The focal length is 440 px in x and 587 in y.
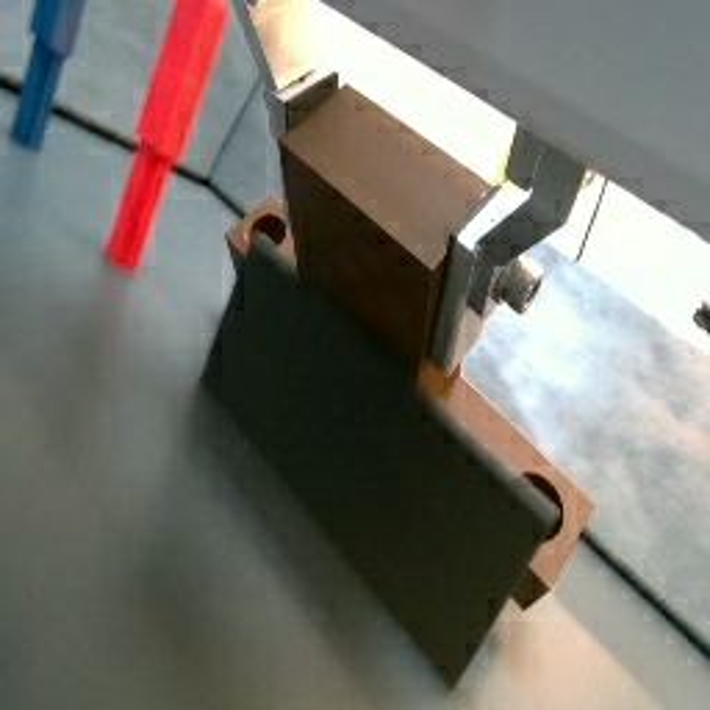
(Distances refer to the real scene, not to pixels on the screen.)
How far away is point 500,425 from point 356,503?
0.212ft

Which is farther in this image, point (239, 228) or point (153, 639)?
point (239, 228)

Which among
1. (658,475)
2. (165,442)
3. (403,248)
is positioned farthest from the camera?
(658,475)

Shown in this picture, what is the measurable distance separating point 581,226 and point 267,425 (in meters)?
0.499

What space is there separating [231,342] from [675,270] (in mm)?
489

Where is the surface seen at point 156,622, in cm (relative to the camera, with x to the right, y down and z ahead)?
(-3.9, 4.1, 8.8)

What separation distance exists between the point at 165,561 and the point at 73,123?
35.9 centimetres

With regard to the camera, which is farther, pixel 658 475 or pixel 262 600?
pixel 658 475

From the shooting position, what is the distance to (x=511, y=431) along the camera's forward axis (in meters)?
0.165

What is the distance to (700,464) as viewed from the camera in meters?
0.337

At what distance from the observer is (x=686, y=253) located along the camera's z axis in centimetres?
44.5

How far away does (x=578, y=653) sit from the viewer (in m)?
0.183

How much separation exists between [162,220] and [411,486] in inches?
9.60

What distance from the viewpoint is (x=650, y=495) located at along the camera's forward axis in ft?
1.066

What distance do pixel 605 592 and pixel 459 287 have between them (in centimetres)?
23.5

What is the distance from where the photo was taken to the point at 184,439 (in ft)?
0.449

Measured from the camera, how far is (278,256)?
0.153 meters

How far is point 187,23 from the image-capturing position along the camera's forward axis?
17.9 centimetres

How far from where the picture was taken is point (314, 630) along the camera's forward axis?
110 millimetres

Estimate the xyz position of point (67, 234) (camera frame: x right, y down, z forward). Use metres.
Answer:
(-0.127, -0.042, 0.196)

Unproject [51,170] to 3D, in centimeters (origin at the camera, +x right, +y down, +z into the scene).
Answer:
(-16.7, -8.0, 24.3)

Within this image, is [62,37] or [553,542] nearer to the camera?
[553,542]

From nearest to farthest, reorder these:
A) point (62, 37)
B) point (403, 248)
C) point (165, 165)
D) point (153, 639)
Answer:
point (153, 639)
point (403, 248)
point (165, 165)
point (62, 37)
